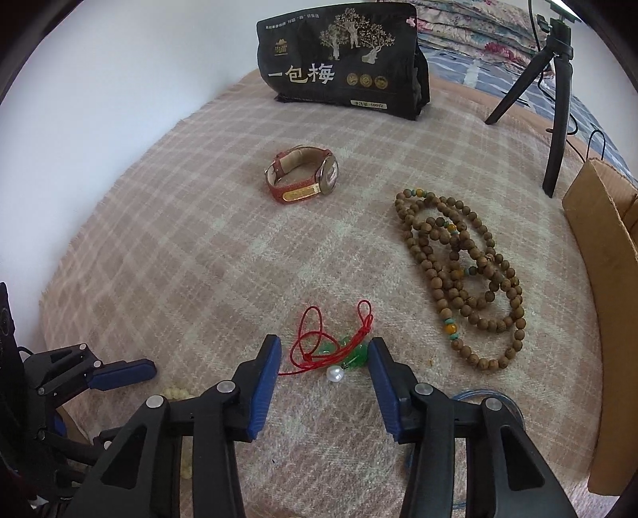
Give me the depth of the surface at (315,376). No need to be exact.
5 inches
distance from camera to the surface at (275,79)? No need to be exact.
11 inches
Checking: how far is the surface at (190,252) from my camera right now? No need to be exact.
7 inches
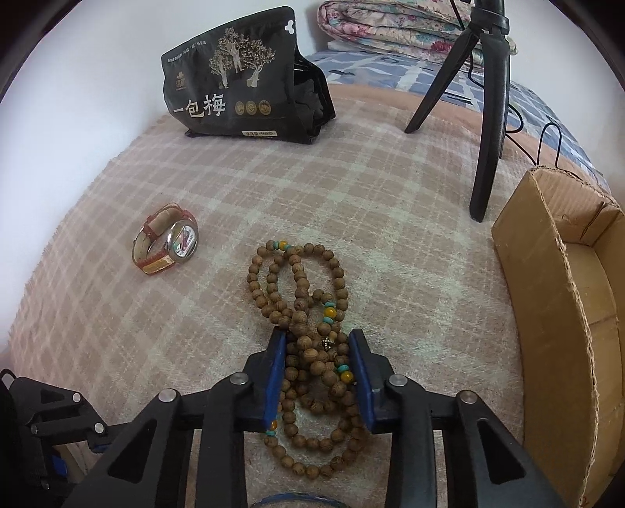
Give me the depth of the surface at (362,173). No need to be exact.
7 inches
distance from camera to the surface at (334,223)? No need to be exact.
6 inches
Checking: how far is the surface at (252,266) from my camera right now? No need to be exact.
6 inches
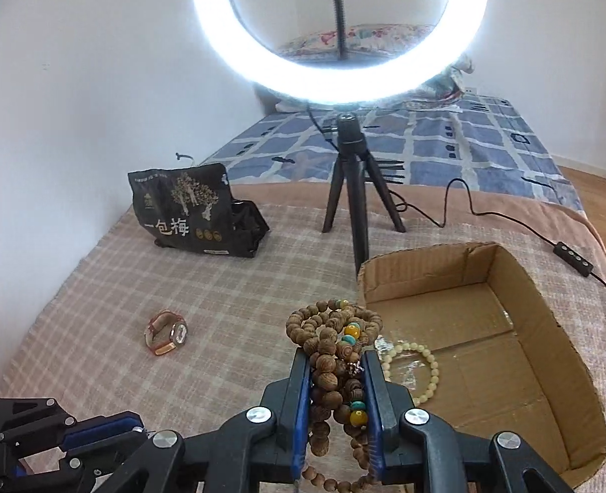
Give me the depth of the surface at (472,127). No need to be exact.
31 inches
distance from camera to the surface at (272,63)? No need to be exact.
10 inches
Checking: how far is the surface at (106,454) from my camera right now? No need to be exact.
4 inches
